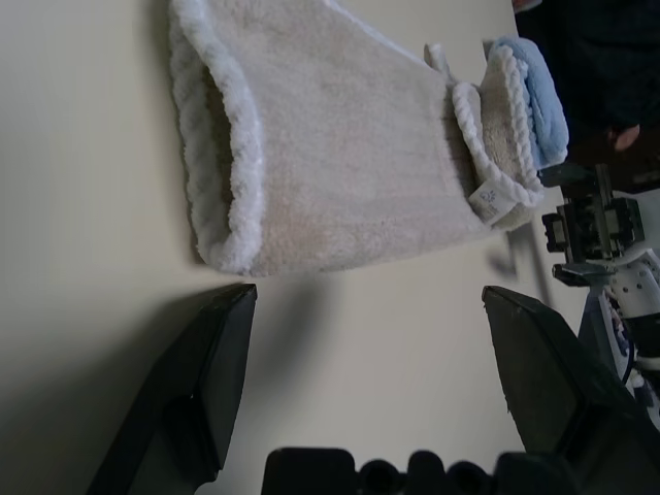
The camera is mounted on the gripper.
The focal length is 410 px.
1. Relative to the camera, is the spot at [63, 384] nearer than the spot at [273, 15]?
yes
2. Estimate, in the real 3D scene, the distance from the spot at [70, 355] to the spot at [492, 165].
It's about 187 mm.
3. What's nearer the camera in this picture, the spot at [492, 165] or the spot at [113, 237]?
The spot at [113, 237], I think.
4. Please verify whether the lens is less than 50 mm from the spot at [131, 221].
no
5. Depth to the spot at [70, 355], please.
The spot at [70, 355] sits about 87 mm away.
